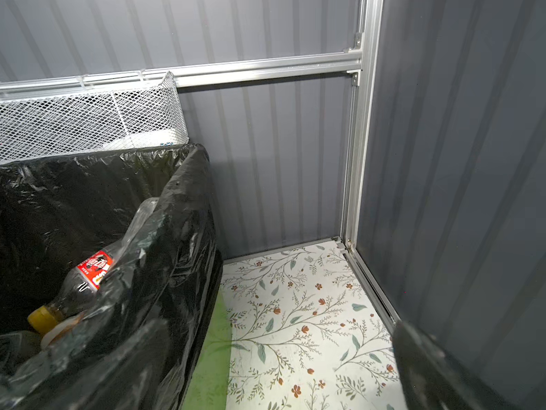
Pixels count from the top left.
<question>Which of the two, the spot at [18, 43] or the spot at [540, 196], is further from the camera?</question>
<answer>spot at [18, 43]</answer>
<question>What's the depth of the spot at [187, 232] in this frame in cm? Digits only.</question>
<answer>20.4</answer>
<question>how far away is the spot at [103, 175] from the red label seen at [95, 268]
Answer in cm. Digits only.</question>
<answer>12.8</answer>
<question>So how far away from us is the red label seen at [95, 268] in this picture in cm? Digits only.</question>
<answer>33.4</answer>
